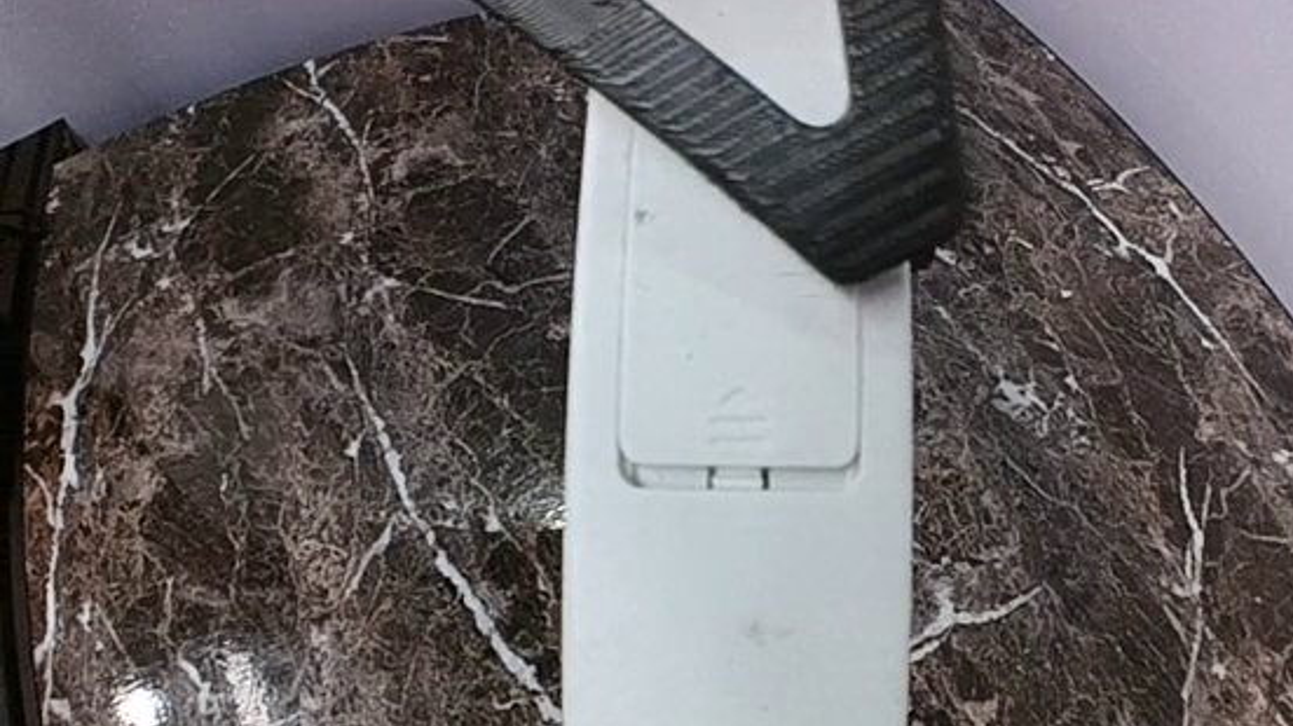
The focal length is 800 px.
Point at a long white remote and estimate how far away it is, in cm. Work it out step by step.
Location: (736, 572)
Opposite edges: (564, 570), (906, 578)
Size in pixels = √((906 - 564)² + (578 - 570)²) = 342 px
Actual size ≈ 3.4 cm
Distance from the camera = focal length × actual size / size in pixels = 800 × 3.4 / 342 = 8.0 cm
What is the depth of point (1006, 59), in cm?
50.1
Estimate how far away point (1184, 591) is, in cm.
32.7
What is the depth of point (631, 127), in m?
0.081
